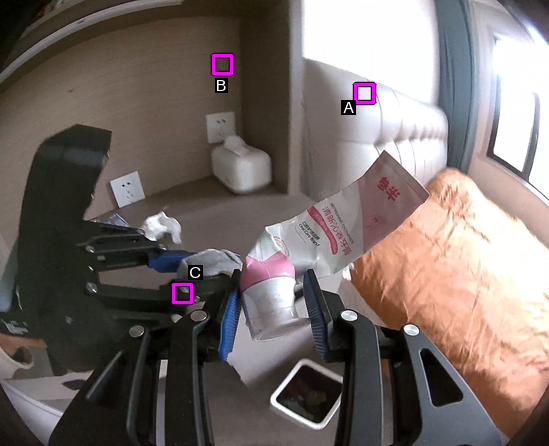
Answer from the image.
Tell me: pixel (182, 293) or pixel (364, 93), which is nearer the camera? pixel (182, 293)
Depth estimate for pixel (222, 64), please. 437mm
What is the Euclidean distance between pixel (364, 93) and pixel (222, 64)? 483mm
